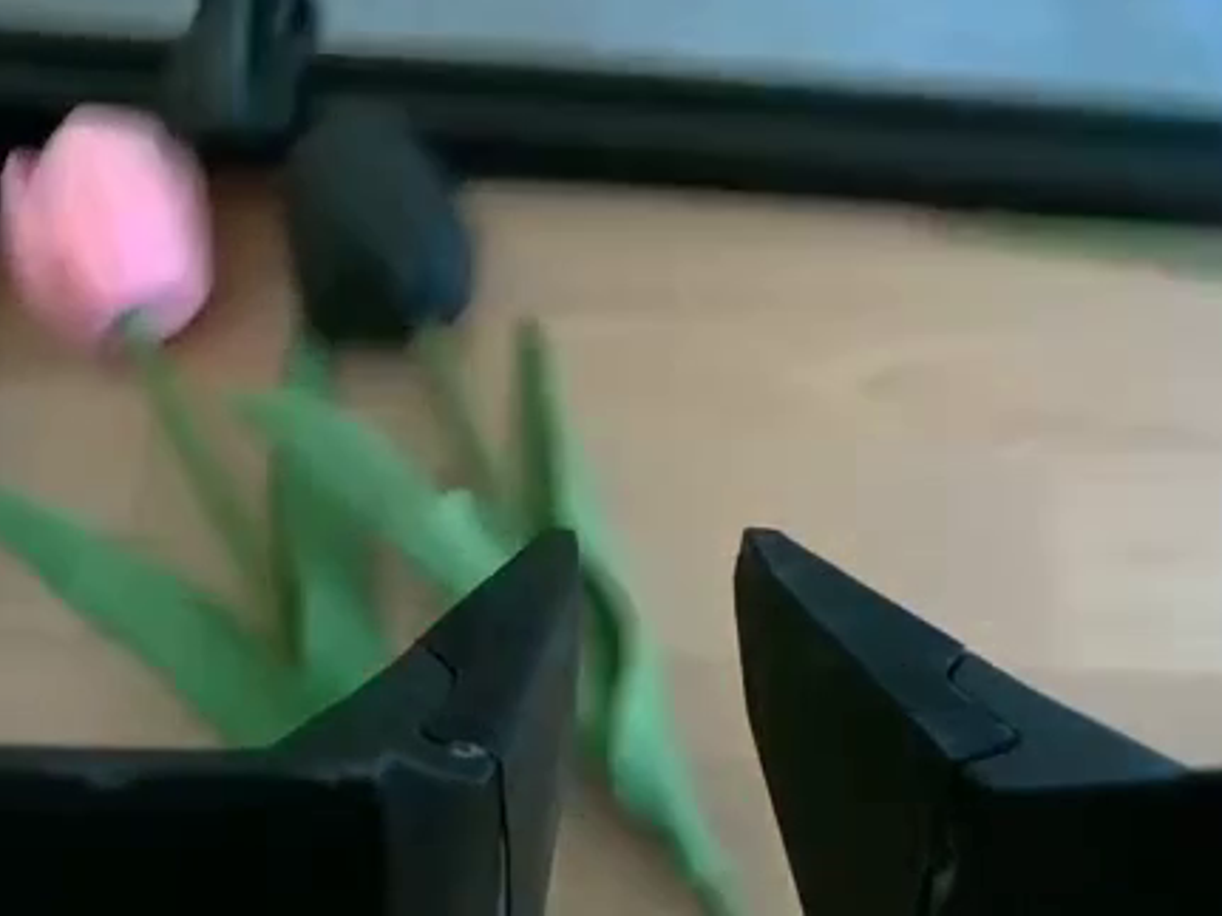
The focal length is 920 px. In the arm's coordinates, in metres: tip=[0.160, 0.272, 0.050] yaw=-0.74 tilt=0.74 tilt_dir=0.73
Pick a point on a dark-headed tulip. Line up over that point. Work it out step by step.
Dark-headed tulip: pixel (372, 231)
Going straight down, the gripper lands at: (570, 656)
Offset right in the image ~ -0.041 m
Offset up in the image ~ 0.082 m
Image right, in the arm's axes = (cos(yaw), sin(yaw)) = (cos(-0.74), sin(-0.74)) = (0.738, -0.674)
Image up, in the arm's axes = (-sin(yaw), cos(yaw)) = (0.674, 0.738)
Move = offset right * image right + offset up * image up = -0.041 * (0.738, -0.674) + 0.082 * (0.674, 0.738) = (0.025, 0.088) m
New position = tip + move = (0.160, 0.272) + (0.025, 0.088) = (0.185, 0.360) m
Length of the move = sqrt(0.025**2 + 0.088**2) = 0.091 m
Lined up already (within 0.02 m)? 0.091 >= 0.02, so no
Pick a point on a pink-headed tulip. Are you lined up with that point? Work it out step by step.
Pink-headed tulip: pixel (111, 222)
Going straight down, the gripper lands at: (570, 656)
Offset right in the image ~ -0.093 m
Offset up in the image ~ 0.081 m
Image right, in the arm's axes = (cos(yaw), sin(yaw)) = (cos(-0.74), sin(-0.74)) = (0.738, -0.674)
Image up, in the arm's axes = (-sin(yaw), cos(yaw)) = (0.674, 0.738)
Move = offset right * image right + offset up * image up = -0.093 * (0.738, -0.674) + 0.081 * (0.674, 0.738) = (-0.014, 0.122) m
New position = tip + move = (0.160, 0.272) + (-0.014, 0.122) = (0.146, 0.394) m
Length of the move = sqrt((-0.014)**2 + 0.122**2) = 0.123 m
Lined up (within 0.02 m)? 0.123 >= 0.02, so no
